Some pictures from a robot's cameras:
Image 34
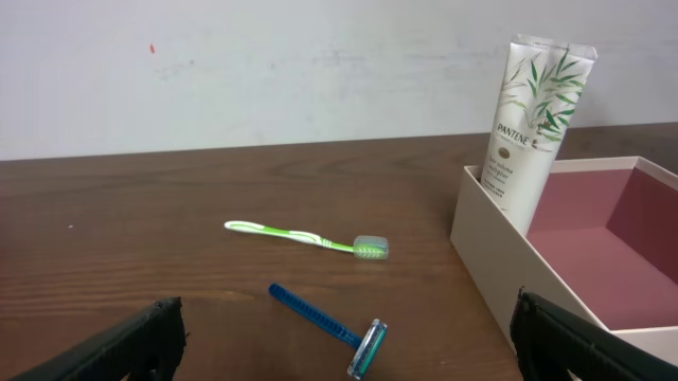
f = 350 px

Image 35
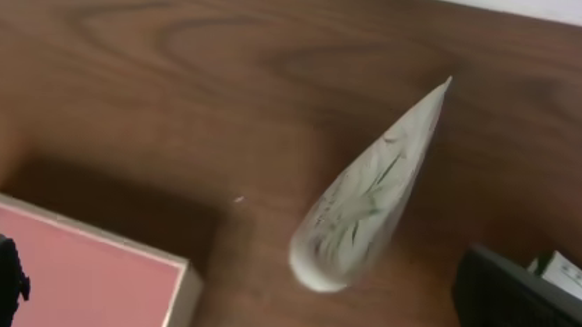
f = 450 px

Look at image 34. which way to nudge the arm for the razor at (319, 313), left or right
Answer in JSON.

{"answer": "left"}

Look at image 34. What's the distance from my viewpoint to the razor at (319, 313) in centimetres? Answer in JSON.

{"answer_cm": 29.0}

